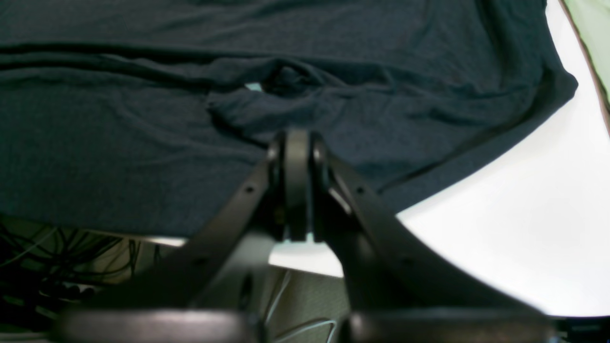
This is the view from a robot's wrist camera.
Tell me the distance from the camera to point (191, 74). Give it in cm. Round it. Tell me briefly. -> Close to 22 cm.
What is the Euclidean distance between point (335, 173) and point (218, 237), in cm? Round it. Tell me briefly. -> Straight line: 4 cm.
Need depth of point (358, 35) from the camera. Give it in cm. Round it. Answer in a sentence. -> Its depth is about 27 cm.
